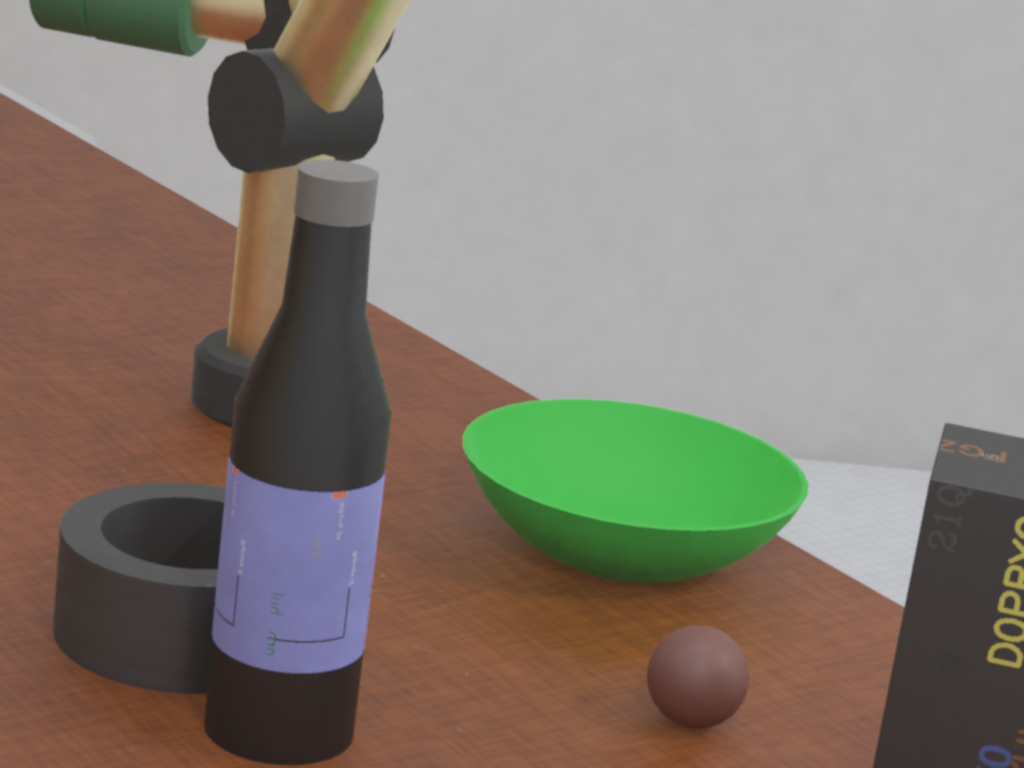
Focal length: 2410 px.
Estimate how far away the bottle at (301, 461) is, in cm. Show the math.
Real size ≈ 5.9 cm
Edges: (229, 454), (384, 471)
Size in pixels = sqrt((384 - 229)^2 + (471 - 454)^2) = 156 px
Distance = focal length * real size / size in pixels = 2410 * 5.9 / 156 = 91.1 cm
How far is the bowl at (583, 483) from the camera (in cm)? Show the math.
Real size ≈ 15.2 cm
Edges: (469, 465), (790, 518)
Size in pixels = sqrt((790 - 469)^2 + (518 - 465)^2) = 325 px
Distance = focal length * real size / size in pixels = 2410 * 15.2 / 325 = 112.7 cm
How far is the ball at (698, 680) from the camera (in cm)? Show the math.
Real size ≈ 4.2 cm
Edges: (698, 626), (698, 728)
Size in pixels = 728 - 626 = 102 px
Distance = focal length * real size / size in pixels = 2410 * 4.2 / 102 = 99.2 cm
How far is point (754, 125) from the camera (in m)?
3.712
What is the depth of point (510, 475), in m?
1.204
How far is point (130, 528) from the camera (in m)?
1.044
